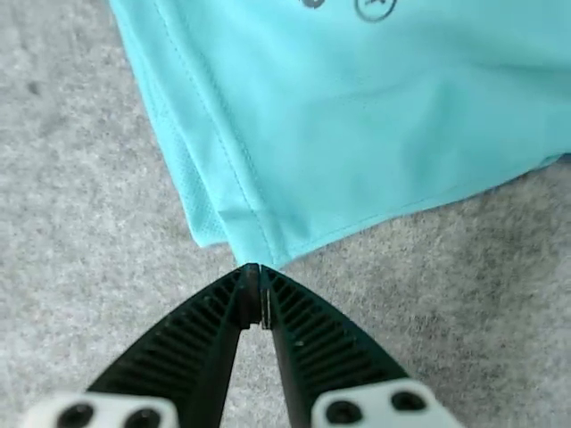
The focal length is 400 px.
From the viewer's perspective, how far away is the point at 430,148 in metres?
0.148

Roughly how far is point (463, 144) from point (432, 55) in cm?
3.3

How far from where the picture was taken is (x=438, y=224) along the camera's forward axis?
6.41 inches

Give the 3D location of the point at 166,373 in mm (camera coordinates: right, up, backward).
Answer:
(-22, -34, -85)

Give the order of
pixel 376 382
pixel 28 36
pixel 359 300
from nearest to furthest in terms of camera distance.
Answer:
pixel 376 382
pixel 28 36
pixel 359 300

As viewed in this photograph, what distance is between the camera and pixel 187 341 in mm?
94

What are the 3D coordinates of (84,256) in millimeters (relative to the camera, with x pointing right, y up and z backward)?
(-78, -19, -167)

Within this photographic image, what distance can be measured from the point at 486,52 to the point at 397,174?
0.050m

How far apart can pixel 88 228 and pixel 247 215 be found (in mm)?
65

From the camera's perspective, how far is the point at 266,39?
0.139 meters

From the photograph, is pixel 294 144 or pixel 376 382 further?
pixel 294 144

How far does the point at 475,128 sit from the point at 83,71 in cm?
13.9

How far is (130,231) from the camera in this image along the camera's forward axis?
163 mm

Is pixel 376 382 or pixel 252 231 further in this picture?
pixel 252 231

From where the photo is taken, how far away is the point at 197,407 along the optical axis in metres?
0.078

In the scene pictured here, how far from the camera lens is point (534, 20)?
135 mm

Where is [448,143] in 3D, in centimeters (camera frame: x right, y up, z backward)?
(6.3, 2.4, -14.7)

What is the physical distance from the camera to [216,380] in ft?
0.303

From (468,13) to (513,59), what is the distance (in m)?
0.023

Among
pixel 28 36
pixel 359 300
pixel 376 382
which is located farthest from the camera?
pixel 359 300

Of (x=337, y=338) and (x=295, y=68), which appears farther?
(x=295, y=68)

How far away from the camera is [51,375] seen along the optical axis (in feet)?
0.617
